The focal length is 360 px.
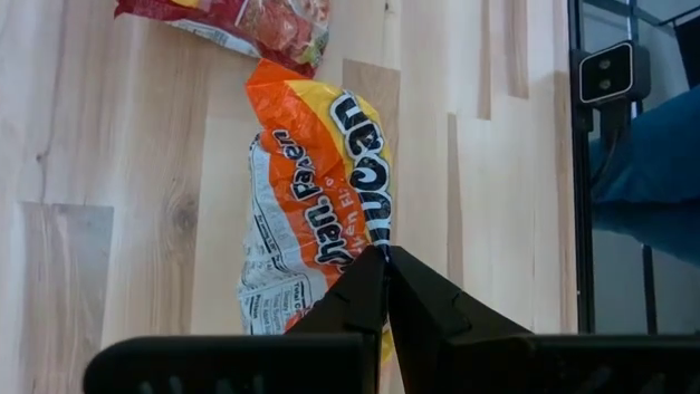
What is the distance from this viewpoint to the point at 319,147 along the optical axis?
4.43 inches

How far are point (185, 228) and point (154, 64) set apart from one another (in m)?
0.099

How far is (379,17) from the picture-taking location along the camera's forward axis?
0.276m

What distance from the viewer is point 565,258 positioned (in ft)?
1.075

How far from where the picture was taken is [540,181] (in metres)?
0.325

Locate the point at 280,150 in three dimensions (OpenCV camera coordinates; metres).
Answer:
(-0.022, -0.015, 0.116)

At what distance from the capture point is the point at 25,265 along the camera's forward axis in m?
0.182

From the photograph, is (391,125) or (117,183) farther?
(391,125)

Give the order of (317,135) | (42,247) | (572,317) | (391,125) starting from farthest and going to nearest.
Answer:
1. (572,317)
2. (391,125)
3. (42,247)
4. (317,135)

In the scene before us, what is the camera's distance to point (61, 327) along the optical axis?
7.29 inches

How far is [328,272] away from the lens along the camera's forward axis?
11.5 cm

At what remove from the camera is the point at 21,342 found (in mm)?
179

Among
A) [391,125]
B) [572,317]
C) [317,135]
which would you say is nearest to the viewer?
[317,135]

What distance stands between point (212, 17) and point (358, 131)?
0.139m

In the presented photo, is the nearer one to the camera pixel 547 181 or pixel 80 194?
pixel 80 194

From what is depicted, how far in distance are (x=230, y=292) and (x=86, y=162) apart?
0.353 ft

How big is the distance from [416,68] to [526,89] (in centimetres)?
11.7

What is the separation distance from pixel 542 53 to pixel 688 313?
2.137 m

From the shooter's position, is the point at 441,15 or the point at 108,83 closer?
the point at 108,83

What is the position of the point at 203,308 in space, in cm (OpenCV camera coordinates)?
(-8.6, 6.6, 21.2)

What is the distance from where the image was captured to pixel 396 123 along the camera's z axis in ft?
0.898

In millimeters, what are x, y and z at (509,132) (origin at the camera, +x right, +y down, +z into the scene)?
(140, -57, 316)

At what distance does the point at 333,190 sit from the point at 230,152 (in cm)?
13.6
